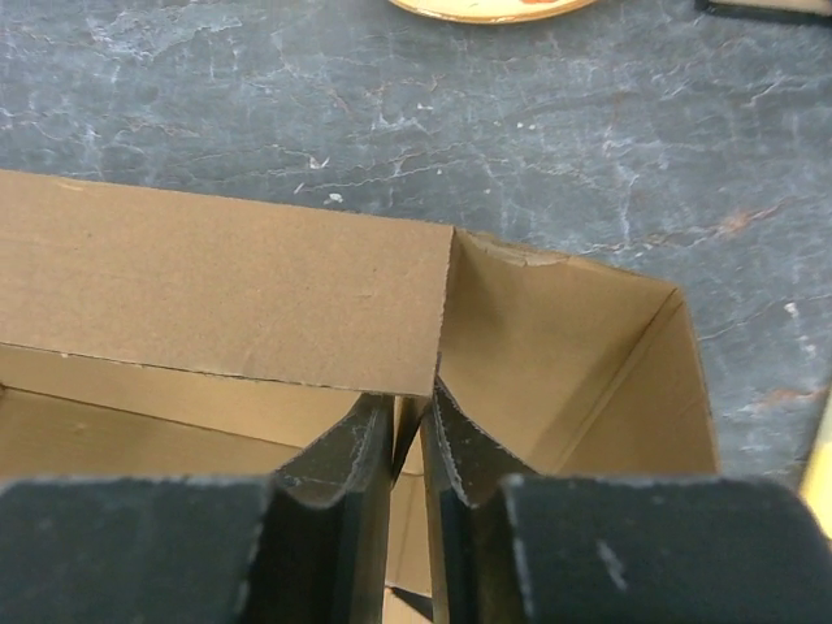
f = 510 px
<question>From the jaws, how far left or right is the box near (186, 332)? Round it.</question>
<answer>left 2 in</answer>
